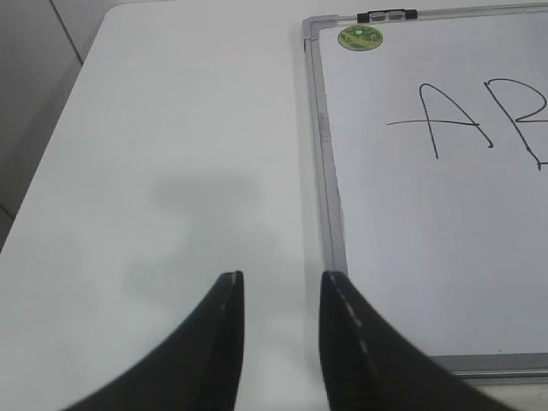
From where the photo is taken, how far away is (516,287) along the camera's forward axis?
0.339 metres

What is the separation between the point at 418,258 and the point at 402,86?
225 millimetres

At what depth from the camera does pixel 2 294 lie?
1.204ft

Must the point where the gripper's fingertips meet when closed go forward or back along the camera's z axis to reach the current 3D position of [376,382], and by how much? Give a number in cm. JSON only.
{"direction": "back", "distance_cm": 5.2}

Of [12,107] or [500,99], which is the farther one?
[12,107]

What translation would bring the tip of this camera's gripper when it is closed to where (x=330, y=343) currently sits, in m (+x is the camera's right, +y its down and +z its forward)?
(0.011, 0.001, -0.018)

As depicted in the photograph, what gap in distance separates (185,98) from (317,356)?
33.7 cm

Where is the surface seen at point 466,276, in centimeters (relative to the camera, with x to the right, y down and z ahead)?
(15.7, 7.0, 34.6)

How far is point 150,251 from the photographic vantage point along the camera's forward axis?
0.383 meters

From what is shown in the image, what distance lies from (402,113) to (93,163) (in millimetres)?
341

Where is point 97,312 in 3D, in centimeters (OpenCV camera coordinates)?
(-14.6, 10.0, 35.1)

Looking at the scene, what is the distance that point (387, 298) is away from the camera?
0.340 metres

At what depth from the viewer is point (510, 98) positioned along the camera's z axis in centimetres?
46.6

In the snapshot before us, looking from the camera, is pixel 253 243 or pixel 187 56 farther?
pixel 187 56

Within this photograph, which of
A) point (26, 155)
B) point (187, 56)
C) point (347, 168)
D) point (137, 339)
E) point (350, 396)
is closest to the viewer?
point (350, 396)

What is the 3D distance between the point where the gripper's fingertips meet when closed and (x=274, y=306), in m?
0.231

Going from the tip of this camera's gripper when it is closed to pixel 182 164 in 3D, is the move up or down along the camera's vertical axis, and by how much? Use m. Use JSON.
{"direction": "up", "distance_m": 0.064}

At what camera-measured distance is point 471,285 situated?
1.120 feet

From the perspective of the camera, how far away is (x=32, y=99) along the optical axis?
73.2cm

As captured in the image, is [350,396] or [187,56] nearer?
[350,396]

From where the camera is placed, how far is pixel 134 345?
33.2 cm

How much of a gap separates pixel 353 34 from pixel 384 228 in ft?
0.979

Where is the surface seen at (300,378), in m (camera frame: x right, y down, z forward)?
(0.019, 0.137, 0.309)

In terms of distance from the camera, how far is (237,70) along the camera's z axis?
54.0 centimetres

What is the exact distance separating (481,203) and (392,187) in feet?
0.260

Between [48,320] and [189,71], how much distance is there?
335 millimetres

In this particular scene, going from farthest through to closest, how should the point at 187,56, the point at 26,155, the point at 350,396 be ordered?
1. the point at 26,155
2. the point at 187,56
3. the point at 350,396
